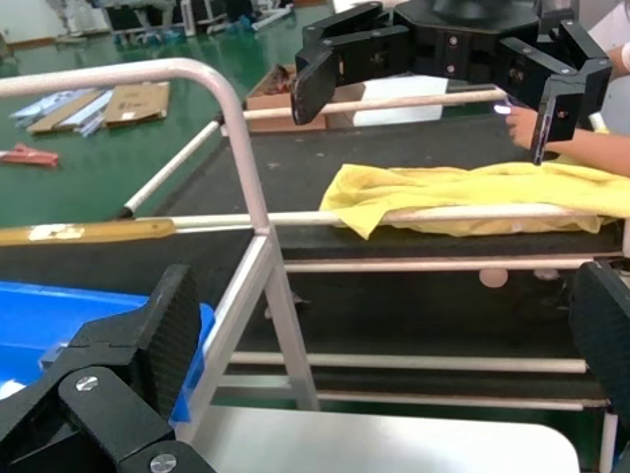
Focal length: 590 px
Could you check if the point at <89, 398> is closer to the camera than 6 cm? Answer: no
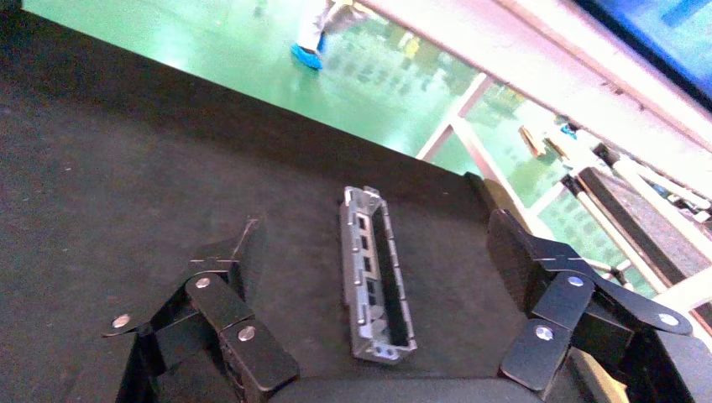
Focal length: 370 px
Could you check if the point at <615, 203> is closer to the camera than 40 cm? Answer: no
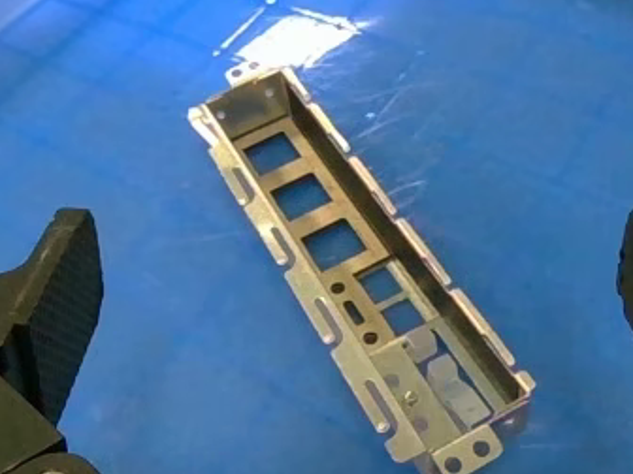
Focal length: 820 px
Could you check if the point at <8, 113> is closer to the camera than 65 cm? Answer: yes
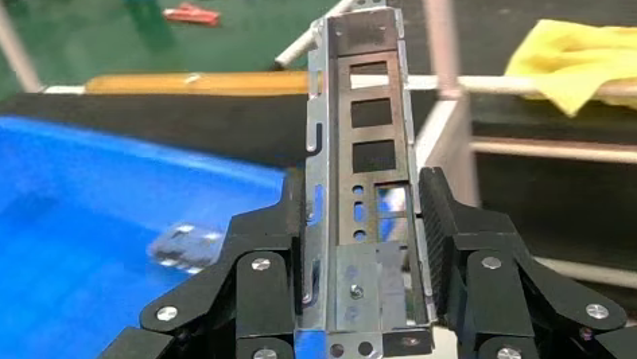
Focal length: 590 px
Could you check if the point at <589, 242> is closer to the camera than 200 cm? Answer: yes
